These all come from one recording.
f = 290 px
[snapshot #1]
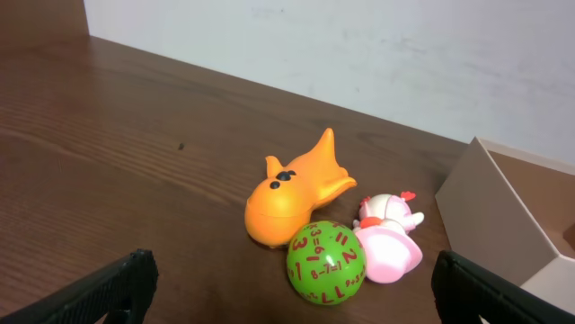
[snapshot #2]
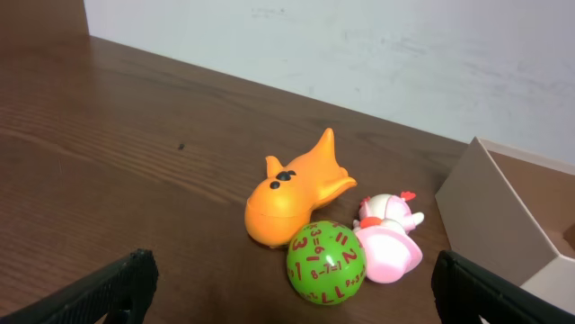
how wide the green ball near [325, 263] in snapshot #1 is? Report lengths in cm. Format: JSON {"estimate_cm": 6}
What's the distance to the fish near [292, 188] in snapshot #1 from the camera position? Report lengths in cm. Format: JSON {"estimate_cm": 26}
